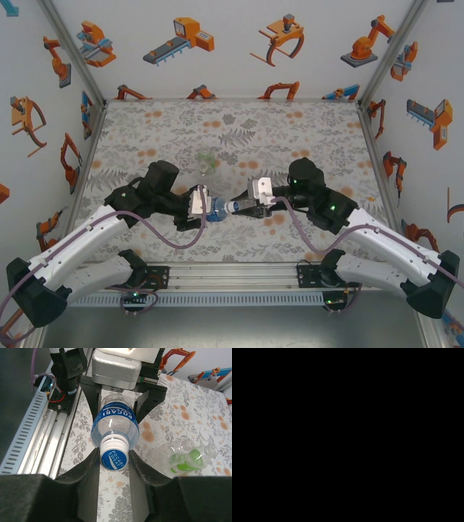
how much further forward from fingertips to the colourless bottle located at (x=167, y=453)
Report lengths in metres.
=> About 0.113 meters.
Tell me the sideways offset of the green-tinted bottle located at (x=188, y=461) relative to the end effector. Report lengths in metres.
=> Right: 0.188 meters.
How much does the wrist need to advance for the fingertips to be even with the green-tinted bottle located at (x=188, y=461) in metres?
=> About 0.103 meters.
